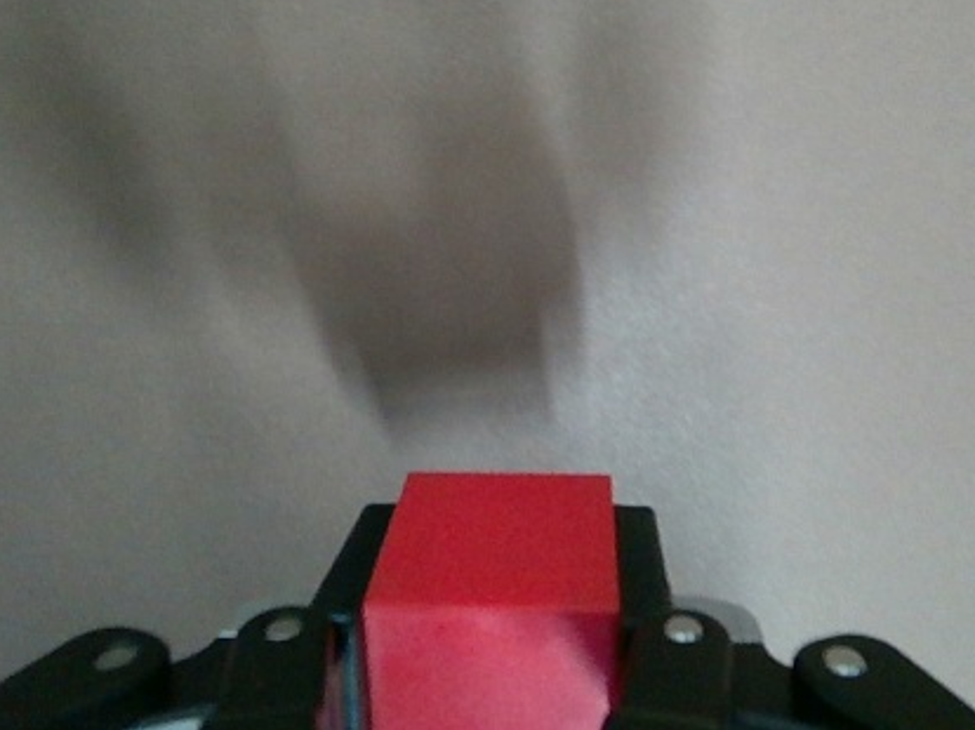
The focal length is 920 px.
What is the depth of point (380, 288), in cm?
18.5
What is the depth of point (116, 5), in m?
0.162
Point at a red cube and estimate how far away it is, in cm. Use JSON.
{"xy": [493, 653], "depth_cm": 11.5}
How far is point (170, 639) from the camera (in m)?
0.208
